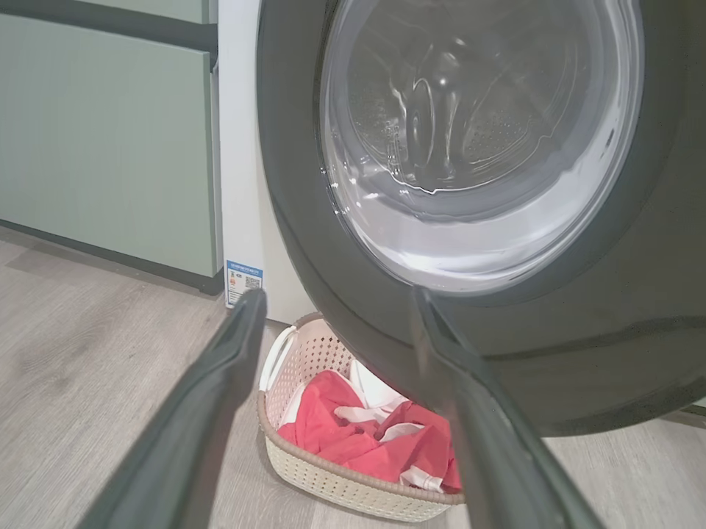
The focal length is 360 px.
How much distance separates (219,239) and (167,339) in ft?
0.732

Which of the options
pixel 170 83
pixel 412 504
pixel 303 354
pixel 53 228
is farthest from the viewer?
pixel 53 228

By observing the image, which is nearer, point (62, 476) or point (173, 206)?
point (62, 476)

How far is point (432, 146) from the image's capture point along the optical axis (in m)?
0.497

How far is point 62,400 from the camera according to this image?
0.542m

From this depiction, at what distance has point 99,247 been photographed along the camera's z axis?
2.347 ft

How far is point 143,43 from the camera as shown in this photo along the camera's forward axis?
472 mm

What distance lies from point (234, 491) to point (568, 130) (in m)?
0.645

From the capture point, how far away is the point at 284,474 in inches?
18.70

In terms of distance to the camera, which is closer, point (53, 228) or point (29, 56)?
point (29, 56)

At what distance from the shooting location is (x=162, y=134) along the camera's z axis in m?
0.538

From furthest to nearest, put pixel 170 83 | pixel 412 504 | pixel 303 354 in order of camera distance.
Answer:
pixel 303 354, pixel 170 83, pixel 412 504

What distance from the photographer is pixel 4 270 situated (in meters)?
0.731

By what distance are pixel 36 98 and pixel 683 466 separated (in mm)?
1309

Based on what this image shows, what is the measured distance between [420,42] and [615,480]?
2.505 feet

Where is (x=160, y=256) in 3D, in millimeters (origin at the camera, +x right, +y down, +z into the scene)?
(-369, -15, 683)

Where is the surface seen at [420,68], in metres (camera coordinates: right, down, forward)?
(0.082, -0.239, 0.447)

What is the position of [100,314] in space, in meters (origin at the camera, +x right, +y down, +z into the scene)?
(-0.498, 0.099, 0.689)

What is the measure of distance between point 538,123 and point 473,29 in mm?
136

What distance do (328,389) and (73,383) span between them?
422 mm

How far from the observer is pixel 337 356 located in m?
0.611

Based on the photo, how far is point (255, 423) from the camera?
1.860 ft
